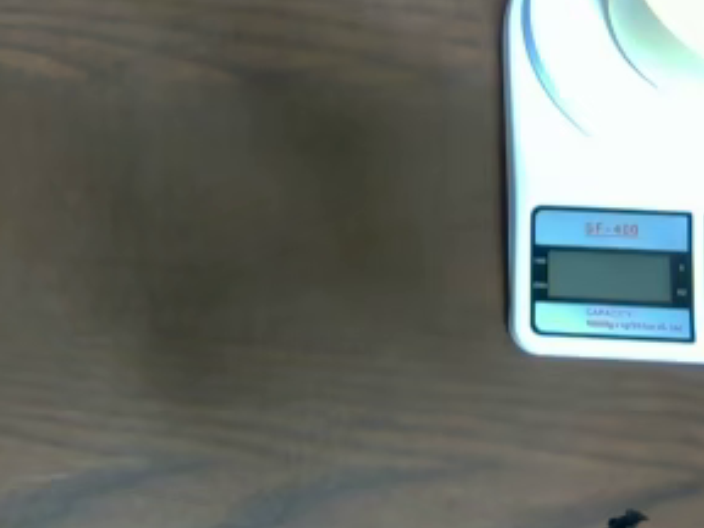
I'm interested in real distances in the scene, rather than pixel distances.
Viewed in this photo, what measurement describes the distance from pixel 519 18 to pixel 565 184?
8.2 centimetres

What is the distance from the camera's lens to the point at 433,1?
0.407m

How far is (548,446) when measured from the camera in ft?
1.141

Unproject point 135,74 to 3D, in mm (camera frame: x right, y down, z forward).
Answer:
(-105, -91, 376)

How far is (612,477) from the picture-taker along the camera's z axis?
1.140 feet

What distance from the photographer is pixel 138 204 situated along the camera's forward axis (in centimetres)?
35.6

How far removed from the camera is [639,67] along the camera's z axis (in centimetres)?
35.3

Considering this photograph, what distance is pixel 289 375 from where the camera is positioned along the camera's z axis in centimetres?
34.2

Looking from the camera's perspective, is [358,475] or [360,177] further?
[360,177]

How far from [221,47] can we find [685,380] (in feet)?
0.844

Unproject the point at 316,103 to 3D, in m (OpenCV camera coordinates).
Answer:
(-0.018, -0.075, 0.383)

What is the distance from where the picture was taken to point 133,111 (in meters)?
0.370

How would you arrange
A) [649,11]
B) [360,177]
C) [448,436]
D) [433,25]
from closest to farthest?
[649,11] < [448,436] < [360,177] < [433,25]

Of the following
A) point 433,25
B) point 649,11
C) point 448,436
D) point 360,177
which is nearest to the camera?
point 649,11

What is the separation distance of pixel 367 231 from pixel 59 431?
16.2 centimetres

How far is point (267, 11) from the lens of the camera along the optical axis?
395mm

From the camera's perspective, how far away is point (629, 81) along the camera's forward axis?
0.360 meters

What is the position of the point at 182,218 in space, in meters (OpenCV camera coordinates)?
(-0.078, -0.021, 0.357)

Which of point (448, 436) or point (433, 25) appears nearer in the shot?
point (448, 436)

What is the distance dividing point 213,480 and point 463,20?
0.817 feet

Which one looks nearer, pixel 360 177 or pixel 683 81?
pixel 683 81

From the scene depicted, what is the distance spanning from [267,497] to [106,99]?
20.0cm

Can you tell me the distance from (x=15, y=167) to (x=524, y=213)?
0.229m
